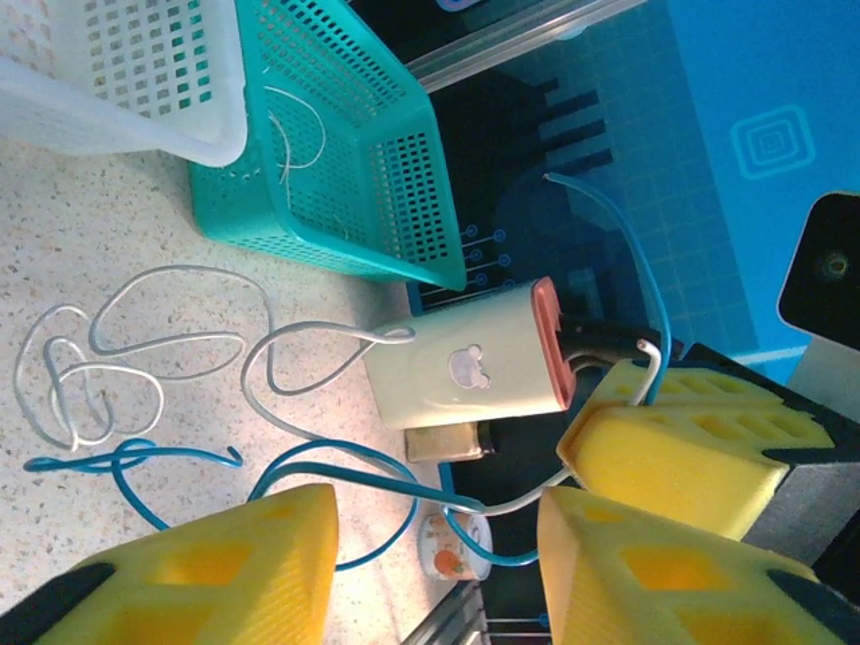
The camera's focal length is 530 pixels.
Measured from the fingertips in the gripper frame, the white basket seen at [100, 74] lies 214mm left, 63mm up and 289mm forward.
